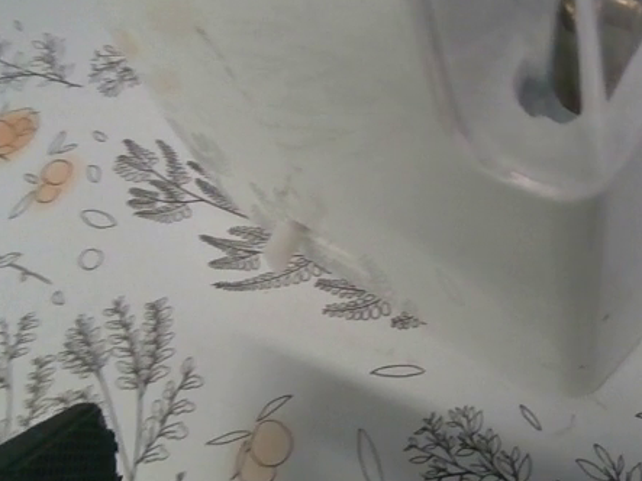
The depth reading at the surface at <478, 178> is 7.3 cm.
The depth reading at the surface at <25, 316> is 16.5 cm.
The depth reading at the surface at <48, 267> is 16.9 cm.
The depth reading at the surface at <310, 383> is 13.3 cm.
